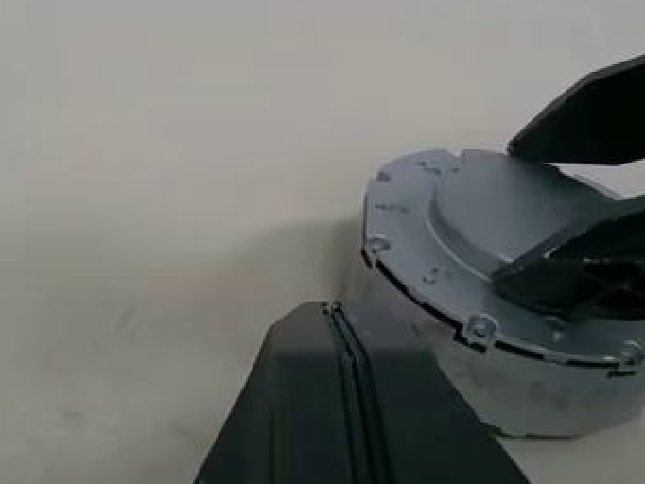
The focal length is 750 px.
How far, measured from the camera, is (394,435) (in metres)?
0.066

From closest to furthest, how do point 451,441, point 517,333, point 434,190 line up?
1. point 451,441
2. point 517,333
3. point 434,190

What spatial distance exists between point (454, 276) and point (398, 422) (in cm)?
10.4

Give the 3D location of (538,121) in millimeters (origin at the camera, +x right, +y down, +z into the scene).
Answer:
(61, -34, 216)

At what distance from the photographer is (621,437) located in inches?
7.36

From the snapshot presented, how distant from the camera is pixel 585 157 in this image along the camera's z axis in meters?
0.216

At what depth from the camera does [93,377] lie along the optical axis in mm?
167

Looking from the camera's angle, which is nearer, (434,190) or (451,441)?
(451,441)

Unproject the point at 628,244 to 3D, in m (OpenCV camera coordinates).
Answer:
(0.057, 0.001, 0.143)

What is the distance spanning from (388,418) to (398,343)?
0.013m

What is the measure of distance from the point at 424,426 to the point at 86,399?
11.4 centimetres

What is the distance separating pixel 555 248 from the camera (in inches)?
5.93

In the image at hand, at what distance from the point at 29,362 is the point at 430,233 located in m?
0.099

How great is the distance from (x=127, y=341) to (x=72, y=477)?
0.041 metres

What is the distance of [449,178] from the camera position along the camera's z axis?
201 mm

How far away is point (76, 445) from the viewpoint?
0.495 feet

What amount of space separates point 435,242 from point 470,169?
0.119ft

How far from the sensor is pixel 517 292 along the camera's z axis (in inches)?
6.40

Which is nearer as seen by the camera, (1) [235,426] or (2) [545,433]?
(1) [235,426]

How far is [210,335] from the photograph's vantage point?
18.7 centimetres

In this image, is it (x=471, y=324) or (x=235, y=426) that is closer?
(x=235, y=426)

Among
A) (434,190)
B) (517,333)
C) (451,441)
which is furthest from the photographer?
(434,190)

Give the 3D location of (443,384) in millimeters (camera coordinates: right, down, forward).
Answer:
(12, 14, 73)
